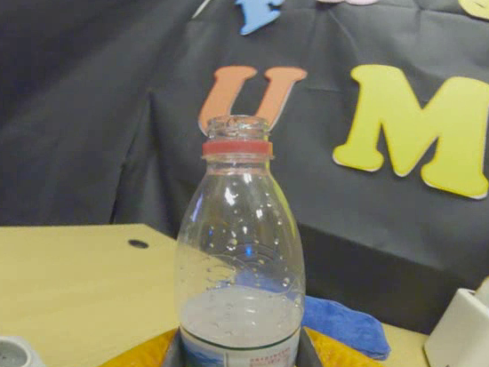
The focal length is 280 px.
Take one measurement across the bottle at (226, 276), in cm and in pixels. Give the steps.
Physical span ≈ 5.2 cm
Edges: (175, 276), (303, 276)
Apparent span = 303 - 175 = 128 px
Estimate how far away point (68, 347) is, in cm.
25.5
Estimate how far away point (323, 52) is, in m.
0.663
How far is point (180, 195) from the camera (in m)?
0.844
